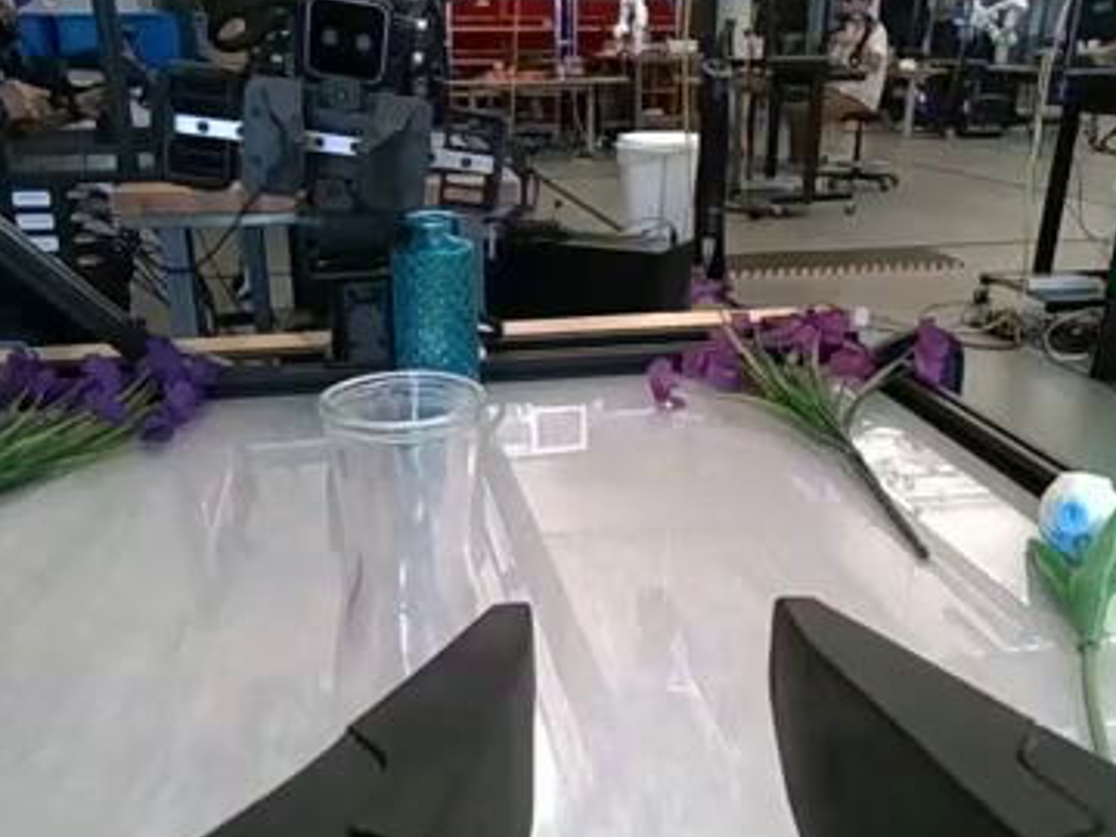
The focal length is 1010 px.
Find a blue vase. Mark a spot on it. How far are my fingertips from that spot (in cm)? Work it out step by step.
Where the fingertips would meet: pixel (636, 657), depth ≈ 10.9 cm
Blue vase: pixel (435, 271), depth ≈ 58.0 cm
Ahead = object depth − fingertip depth = 58.0 − 10.9 = 47.1 cm
Right of the fingertips ≈ -7.0 cm
Down from the fingertips ≈ -14.3 cm
Straight-line distance = √(ahead² + right² + down²) = √(47.1² + (-7.0)² + (-14.3)²) = 49.7 cm
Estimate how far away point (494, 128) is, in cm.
55.9
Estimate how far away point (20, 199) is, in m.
2.132
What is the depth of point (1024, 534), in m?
0.512
